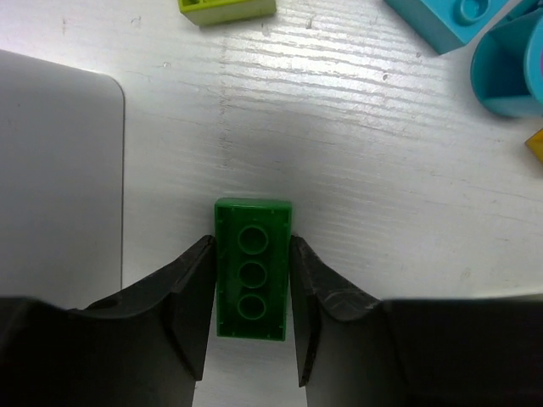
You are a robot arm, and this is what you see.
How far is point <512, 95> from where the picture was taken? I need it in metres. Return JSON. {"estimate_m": 0.108}
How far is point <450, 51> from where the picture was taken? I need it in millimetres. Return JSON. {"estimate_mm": 124}
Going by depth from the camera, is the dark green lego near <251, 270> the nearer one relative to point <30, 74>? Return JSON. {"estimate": false}
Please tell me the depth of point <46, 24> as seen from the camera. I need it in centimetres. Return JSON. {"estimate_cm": 13.2}
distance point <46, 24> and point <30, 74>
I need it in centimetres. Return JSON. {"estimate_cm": 6.3}
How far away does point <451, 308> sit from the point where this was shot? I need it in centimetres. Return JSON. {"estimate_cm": 3.3}
